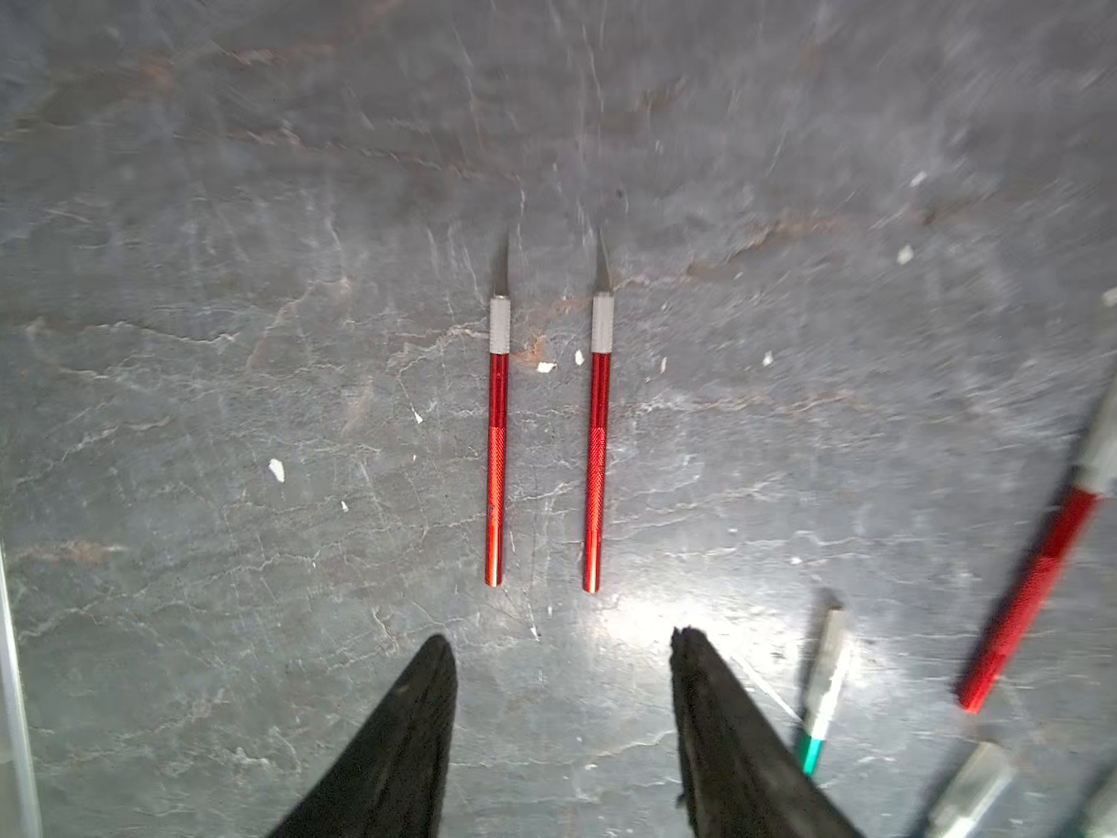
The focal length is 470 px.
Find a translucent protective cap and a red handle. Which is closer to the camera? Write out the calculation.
Translucent protective cap: at (985, 775), depth ≈ 19.7 cm
Red handle: at (1069, 525), depth ≈ 17.3 cm
Compare the depths: 17.3 < 19.7
Closer: red handle
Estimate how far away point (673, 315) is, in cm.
18.0
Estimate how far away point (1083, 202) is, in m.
0.161
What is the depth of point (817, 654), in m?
0.198
